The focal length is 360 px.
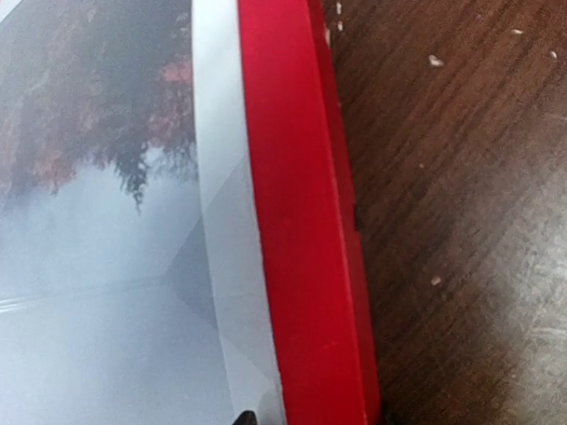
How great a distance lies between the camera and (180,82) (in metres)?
0.111

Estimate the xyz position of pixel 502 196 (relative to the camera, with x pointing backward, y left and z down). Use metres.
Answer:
(-0.083, -0.057, -0.005)

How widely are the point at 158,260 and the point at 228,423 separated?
5.7cm

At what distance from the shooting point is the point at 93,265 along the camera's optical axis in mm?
124

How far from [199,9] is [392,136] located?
0.258ft

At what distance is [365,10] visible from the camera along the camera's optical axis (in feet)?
0.328

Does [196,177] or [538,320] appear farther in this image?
[196,177]

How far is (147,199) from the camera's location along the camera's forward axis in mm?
114

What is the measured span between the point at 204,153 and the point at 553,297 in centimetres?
10.7

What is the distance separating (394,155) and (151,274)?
0.083m

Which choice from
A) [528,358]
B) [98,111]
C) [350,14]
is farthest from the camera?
[98,111]

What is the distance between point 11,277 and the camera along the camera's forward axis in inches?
5.96

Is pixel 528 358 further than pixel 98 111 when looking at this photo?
No

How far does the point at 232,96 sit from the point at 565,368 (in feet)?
0.404

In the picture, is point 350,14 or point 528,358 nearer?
point 528,358

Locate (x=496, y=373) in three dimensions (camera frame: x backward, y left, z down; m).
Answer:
(-0.079, -0.057, 0.043)

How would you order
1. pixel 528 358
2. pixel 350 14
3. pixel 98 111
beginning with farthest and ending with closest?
pixel 98 111, pixel 350 14, pixel 528 358

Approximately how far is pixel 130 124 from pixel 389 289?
0.101 m

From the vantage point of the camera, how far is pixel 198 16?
11.1 cm

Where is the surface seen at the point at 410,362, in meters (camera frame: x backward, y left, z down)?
(-0.089, -0.034, 0.041)

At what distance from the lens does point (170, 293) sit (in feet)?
0.360

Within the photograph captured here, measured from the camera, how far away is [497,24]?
0.085 m

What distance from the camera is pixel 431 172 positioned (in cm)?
9.1
